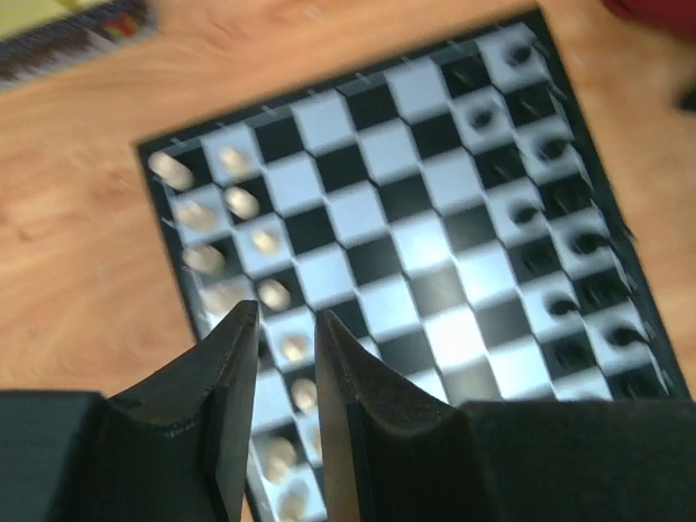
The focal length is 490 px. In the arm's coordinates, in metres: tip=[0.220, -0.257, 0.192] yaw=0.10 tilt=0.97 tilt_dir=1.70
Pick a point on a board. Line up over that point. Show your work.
Board: at (431, 264)
Spot straight below the gripper: (299, 310)
Error right in the picture ≈ 0.082 m
Error up in the picture ≈ 0.030 m
Picture right, in the arm's axes = (cos(yaw), sin(yaw)) = (cos(0.10), sin(0.10)) = (0.995, 0.100)
Picture up, in the arm's axes = (-sin(yaw), cos(yaw)) = (-0.100, 0.995)
Move = error right × picture right + error up × picture up = 0.082 × (0.995, 0.100) + 0.030 × (-0.100, 0.995) = (0.079, 0.038) m
New position = tip + move = (0.220, -0.257) + (0.079, 0.038) = (0.299, -0.219) m
Length of the move = √(0.079² + 0.038²) = 0.088 m
Lined up already (within 0.02 m)? 0.088 ≥ 0.02, so no
